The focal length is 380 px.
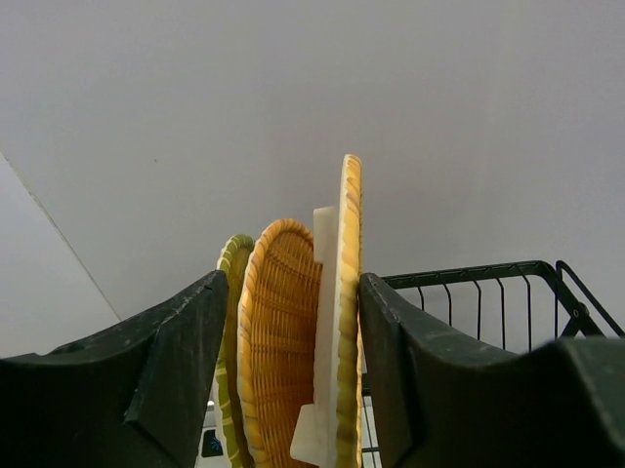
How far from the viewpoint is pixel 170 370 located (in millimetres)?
91

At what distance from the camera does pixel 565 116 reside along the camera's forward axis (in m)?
0.31

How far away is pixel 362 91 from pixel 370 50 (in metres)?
0.03

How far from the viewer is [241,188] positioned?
1.083ft

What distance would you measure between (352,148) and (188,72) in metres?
0.14

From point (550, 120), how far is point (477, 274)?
14.0 centimetres

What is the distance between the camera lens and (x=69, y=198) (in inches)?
12.60

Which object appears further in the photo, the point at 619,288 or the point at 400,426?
the point at 619,288

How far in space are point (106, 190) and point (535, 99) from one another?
1.166 ft

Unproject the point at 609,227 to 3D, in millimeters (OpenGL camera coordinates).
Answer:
(313, 10, -389)

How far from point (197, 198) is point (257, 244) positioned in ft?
0.47

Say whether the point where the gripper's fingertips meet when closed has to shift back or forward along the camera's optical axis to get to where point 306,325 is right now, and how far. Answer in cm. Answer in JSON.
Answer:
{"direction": "forward", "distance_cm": 13.5}

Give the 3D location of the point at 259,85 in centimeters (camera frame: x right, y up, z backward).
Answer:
(-3.3, 11.1, -27.8)

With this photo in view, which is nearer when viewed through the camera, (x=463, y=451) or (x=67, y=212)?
(x=463, y=451)

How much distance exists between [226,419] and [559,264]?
0.934 feet

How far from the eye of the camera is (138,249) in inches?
14.17

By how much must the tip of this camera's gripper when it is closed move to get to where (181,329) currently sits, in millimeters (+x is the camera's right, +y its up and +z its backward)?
(-27, -7, 51)

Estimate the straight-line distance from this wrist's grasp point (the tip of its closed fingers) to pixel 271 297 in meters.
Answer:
0.09

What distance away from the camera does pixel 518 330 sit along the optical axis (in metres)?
0.50

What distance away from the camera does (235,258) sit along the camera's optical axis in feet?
0.72

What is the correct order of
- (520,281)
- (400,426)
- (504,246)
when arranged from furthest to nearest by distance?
1. (520,281)
2. (504,246)
3. (400,426)

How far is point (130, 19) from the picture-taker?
0.24 meters

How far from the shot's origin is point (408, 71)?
0.28 m

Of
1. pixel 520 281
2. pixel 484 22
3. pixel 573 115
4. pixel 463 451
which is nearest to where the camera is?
pixel 463 451

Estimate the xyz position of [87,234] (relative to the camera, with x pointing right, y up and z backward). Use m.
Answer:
(-0.197, 0.003, -0.345)

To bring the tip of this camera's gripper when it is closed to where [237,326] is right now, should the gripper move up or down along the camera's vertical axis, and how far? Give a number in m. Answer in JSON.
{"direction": "down", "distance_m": 0.025}
